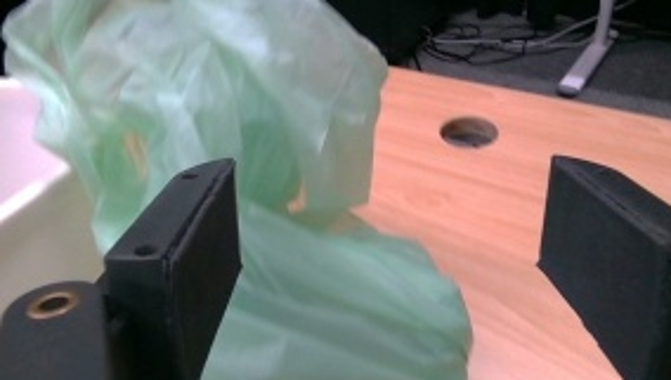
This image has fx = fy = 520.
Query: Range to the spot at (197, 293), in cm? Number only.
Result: 7.7
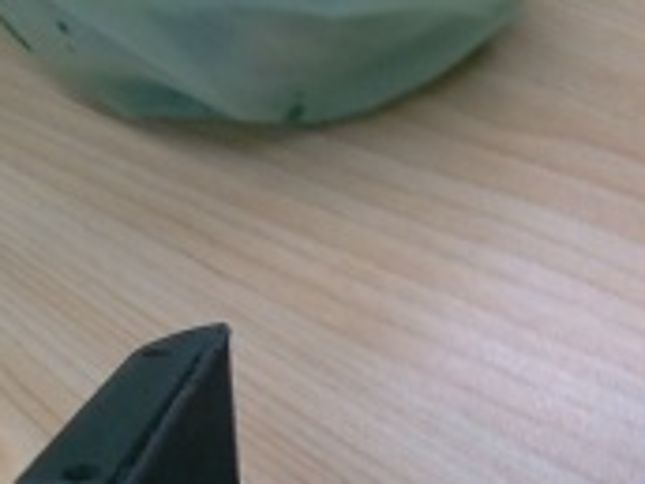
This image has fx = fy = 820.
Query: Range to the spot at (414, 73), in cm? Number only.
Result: 19.1
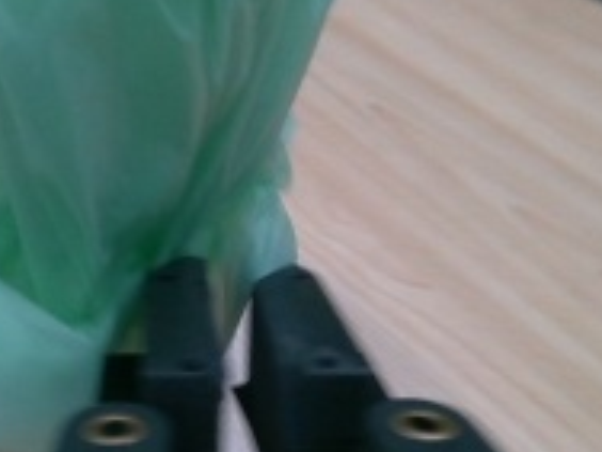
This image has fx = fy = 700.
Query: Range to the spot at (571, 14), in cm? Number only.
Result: 41.3
